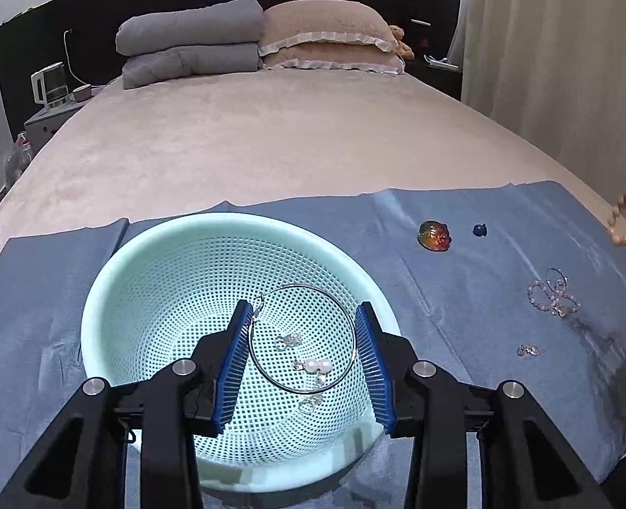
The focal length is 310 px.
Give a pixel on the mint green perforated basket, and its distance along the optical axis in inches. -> <162, 257>, 8.6 in
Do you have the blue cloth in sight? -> Yes
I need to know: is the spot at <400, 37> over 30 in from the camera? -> Yes
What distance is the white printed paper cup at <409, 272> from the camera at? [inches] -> The camera can't see the white printed paper cup from here.
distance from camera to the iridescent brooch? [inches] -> About 14.8 in
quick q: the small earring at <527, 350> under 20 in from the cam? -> Yes
